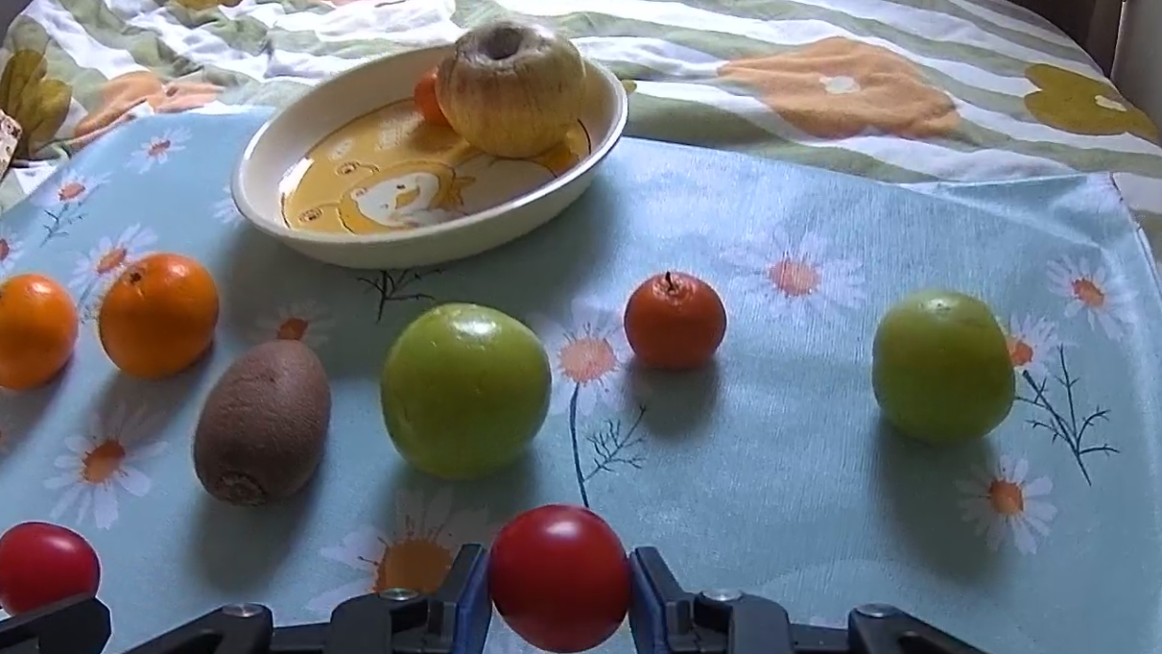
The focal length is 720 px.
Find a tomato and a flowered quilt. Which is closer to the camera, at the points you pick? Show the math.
Tomato: at (557, 572), depth: about 13.0 cm
Flowered quilt: at (819, 60), depth: about 77.1 cm
Compare the depths: 13.0 < 77.1
Closer to the camera: tomato
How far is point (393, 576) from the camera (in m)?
0.218
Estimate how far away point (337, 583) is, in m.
0.217
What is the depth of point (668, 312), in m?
0.245
